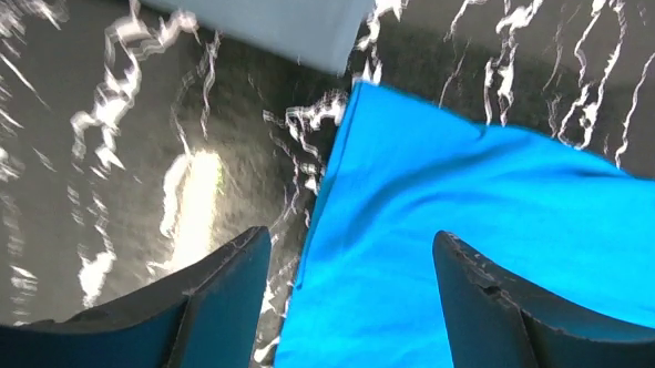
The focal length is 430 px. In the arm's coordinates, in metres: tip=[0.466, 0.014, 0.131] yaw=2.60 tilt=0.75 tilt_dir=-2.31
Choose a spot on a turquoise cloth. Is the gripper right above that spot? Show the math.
Turquoise cloth: pixel (612, 241)
Where the gripper would land: (318, 191)
Error right in the picture ≈ 0.205 m
Error up in the picture ≈ -0.036 m
Picture right, in the arm's axes = (cos(yaw), sin(yaw)) = (cos(2.60), sin(2.60)) = (-0.857, 0.516)
Picture up, in the arm's axes = (-sin(yaw), cos(yaw)) = (-0.516, -0.857)
Move = error right · picture right + error up · picture up = 0.205 · (-0.857, 0.516) + (-0.036) · (-0.516, -0.857) = (-0.157, 0.137) m
Target = tip + move = (0.466, 0.014) + (-0.157, 0.137) = (0.309, 0.151) m
Length of the move = √((-0.157)² + 0.137²) = 0.208 m
Lined up (within 0.02 m)? 0.208 ≥ 0.02, so no
